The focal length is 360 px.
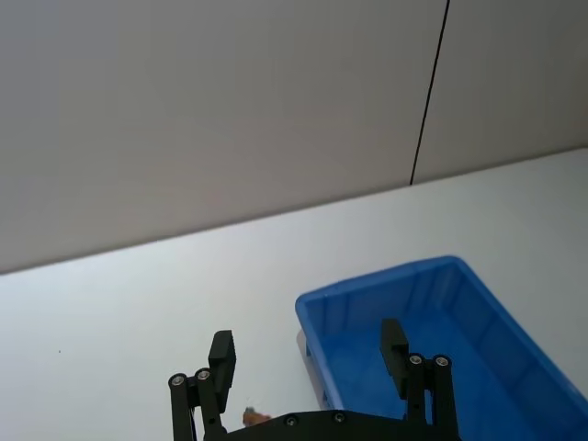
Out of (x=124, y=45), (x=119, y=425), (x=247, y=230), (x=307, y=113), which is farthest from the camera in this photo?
(x=247, y=230)

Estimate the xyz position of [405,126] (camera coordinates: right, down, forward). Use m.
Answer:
(0.158, -0.127, 0.518)

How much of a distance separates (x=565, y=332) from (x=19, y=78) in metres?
0.599

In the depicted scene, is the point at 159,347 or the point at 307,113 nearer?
the point at 159,347

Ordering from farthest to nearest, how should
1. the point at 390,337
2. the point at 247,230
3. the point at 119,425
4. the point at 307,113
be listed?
the point at 247,230
the point at 307,113
the point at 119,425
the point at 390,337

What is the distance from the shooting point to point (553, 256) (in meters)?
0.460

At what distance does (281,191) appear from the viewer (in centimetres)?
51.9

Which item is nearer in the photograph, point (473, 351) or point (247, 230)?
point (473, 351)

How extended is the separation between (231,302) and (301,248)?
0.386ft

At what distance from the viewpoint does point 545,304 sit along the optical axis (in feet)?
1.324

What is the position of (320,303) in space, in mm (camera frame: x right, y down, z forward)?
(22, 81, 330)

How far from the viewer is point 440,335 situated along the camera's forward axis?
14.60 inches

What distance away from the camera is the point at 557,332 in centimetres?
37.7

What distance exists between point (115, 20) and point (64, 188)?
19.6cm

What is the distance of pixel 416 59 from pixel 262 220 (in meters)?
0.294

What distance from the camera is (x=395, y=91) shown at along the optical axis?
0.478 meters

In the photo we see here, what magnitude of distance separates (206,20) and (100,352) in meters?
0.349

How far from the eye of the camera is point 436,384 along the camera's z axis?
0.478 feet

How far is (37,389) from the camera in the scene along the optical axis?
333mm

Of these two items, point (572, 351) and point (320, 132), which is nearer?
point (572, 351)

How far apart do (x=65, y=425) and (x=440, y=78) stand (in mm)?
567

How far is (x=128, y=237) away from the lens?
477 mm

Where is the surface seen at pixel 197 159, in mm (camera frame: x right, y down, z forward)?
(-120, -69, 446)
